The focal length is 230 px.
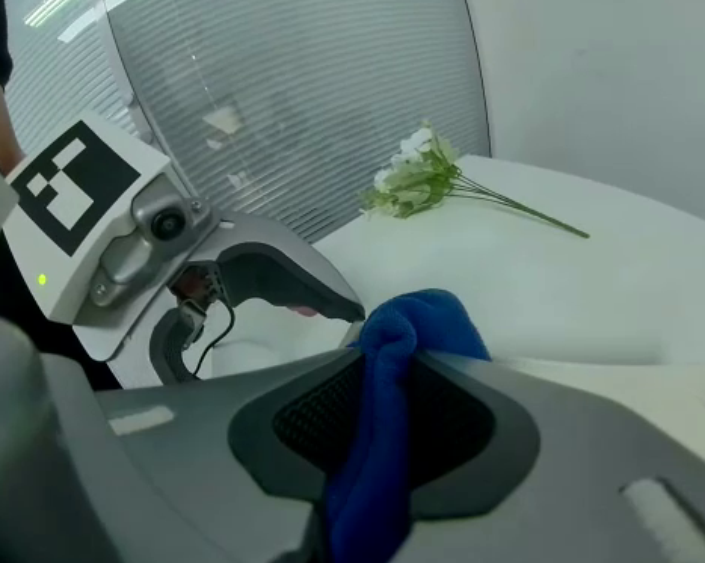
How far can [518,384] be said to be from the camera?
0.06m

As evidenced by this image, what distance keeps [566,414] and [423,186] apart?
1.088 feet

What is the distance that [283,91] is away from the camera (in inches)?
18.11

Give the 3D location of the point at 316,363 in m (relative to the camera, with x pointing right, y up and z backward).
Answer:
(-0.015, -0.032, -0.091)

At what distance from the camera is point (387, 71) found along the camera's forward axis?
0.49m

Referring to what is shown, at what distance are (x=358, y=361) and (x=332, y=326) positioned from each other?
0.520 feet

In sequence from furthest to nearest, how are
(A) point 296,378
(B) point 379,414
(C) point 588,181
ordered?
(C) point 588,181, (B) point 379,414, (A) point 296,378

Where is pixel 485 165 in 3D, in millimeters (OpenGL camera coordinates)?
(267, 232, -372)

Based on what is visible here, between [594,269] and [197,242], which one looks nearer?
[197,242]

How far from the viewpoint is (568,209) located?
0.21 m

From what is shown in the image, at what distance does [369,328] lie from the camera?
0.369 feet

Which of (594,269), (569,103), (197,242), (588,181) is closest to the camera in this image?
(197,242)

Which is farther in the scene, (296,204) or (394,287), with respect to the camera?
(296,204)

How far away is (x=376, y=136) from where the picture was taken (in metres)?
0.60

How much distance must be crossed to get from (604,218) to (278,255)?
14.44 inches

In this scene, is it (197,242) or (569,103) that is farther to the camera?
(569,103)

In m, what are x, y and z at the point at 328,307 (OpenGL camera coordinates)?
(-0.016, -0.017, -0.154)

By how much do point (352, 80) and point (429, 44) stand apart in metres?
0.32

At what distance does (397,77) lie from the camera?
1.679ft

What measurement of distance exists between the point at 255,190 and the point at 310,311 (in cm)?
53.9

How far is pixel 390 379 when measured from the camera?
0.337ft

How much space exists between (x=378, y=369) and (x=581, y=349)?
170 millimetres

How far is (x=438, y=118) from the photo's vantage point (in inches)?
24.53
